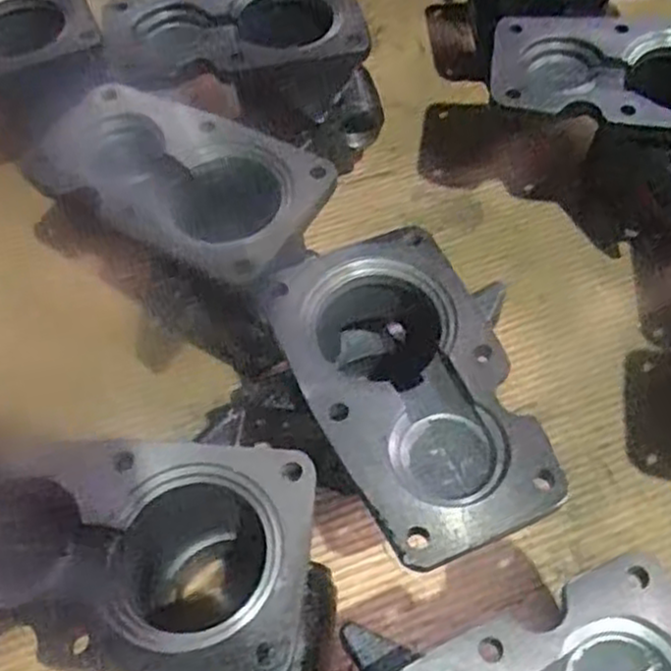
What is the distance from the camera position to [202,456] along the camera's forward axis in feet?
1.297

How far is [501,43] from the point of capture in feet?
1.806

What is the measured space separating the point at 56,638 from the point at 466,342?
0.246 meters

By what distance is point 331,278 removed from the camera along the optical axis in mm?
447

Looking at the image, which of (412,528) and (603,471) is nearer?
(412,528)

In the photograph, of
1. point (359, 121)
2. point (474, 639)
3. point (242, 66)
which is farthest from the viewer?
point (359, 121)

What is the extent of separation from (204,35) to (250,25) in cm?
3.5

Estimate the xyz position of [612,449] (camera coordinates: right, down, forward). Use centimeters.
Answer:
(18.9, 7.8, 52.2)

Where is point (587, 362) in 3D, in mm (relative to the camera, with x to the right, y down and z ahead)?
(185, 19, 561)

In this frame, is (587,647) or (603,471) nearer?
(587,647)

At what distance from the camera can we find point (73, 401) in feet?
1.902

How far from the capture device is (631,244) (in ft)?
1.983

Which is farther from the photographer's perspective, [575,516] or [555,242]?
[555,242]

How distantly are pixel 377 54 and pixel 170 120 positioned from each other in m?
0.275

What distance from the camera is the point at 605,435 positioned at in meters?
0.528

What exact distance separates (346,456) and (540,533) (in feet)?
0.570

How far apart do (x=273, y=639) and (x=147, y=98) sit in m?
0.369

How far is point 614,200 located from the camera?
2.005ft

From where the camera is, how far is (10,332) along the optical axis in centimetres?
60.8

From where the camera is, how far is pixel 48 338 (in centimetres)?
60.1

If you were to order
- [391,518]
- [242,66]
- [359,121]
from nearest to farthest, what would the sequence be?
[391,518] → [242,66] → [359,121]

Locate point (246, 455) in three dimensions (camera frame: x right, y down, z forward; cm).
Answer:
(-4.5, 6.0, 39.6)

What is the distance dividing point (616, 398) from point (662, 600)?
0.215 metres
